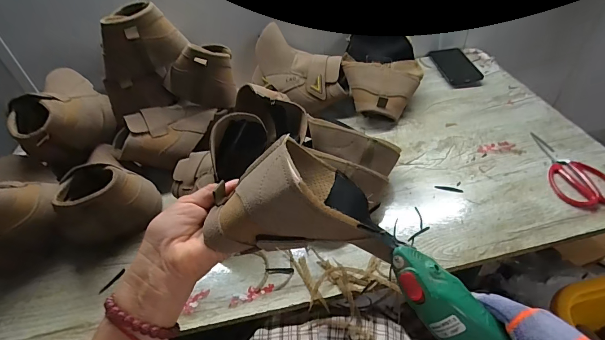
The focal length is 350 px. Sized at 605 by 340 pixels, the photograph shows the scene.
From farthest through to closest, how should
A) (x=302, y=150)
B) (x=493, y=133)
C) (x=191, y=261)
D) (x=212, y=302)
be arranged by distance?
1. (x=493, y=133)
2. (x=212, y=302)
3. (x=302, y=150)
4. (x=191, y=261)

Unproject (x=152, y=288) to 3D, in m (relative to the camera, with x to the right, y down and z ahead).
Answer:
(-0.124, 0.098, 0.286)

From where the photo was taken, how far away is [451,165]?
26.64 inches

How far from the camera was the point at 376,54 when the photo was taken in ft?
2.765

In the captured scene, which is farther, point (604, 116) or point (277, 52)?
point (604, 116)

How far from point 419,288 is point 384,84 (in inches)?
22.06

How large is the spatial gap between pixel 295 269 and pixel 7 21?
0.837m

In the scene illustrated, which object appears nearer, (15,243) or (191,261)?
(191,261)

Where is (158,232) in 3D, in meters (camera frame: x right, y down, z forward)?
(-0.128, 0.055, 0.306)

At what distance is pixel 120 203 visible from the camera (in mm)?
541

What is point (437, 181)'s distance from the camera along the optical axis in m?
0.650

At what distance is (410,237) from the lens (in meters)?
0.564

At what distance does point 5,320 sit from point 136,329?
0.416m

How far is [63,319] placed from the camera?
514 millimetres

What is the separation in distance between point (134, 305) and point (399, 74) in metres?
0.680

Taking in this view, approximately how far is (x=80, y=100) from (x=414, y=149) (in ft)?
2.230

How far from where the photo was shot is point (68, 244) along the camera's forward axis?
56.2 centimetres

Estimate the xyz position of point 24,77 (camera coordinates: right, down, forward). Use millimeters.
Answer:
(-685, -227, 850)

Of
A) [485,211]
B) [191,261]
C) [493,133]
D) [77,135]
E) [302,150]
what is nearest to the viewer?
[191,261]

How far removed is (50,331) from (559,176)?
87.0 centimetres

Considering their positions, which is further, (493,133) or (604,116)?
(604,116)

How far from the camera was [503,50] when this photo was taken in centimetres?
115.6

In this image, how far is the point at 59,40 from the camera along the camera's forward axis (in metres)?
0.858
